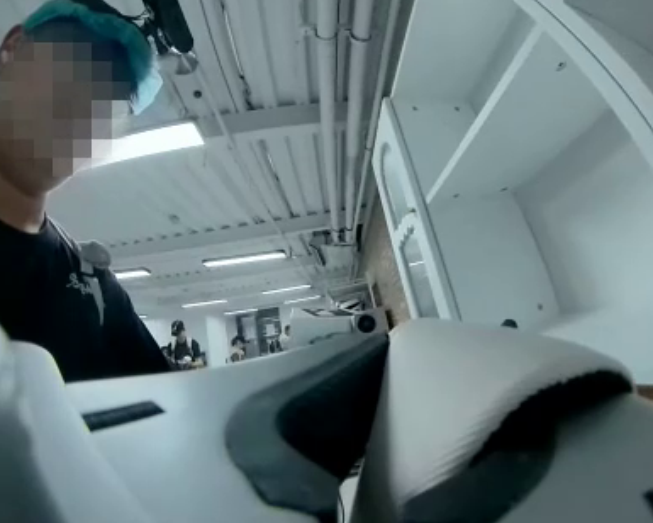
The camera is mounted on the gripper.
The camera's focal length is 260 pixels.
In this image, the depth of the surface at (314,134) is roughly 80.9 inches.
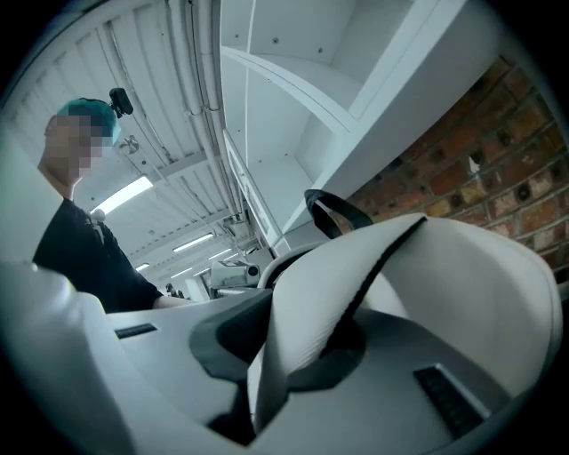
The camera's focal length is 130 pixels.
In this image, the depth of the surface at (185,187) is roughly 77.5 inches.
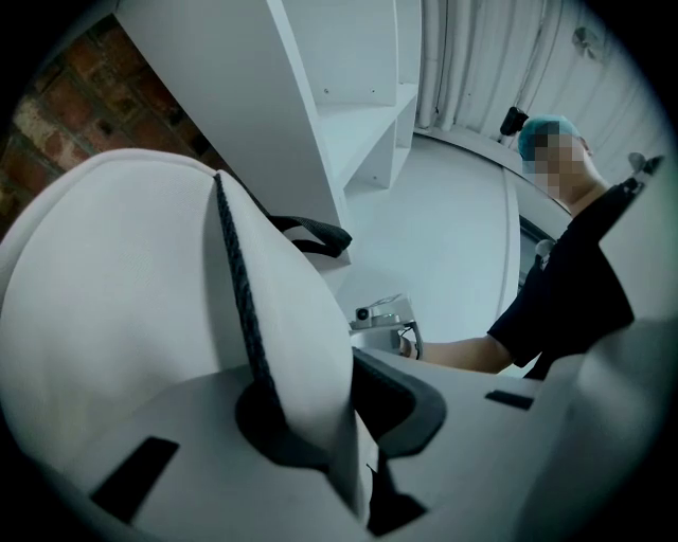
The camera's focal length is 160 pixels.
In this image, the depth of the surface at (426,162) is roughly 39.0 inches.
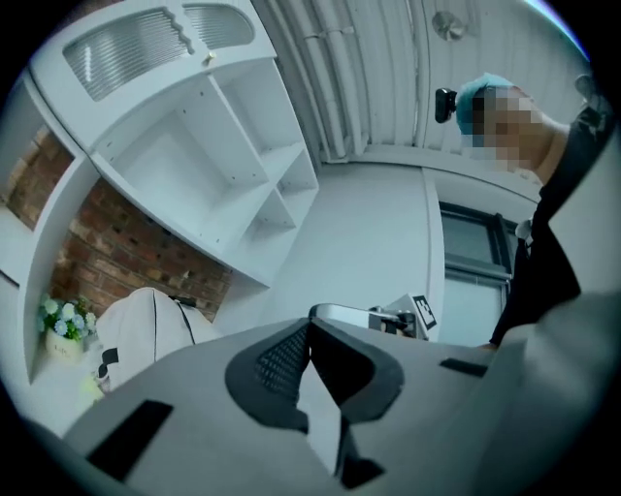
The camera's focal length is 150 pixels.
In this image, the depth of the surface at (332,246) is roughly 40.0 inches.
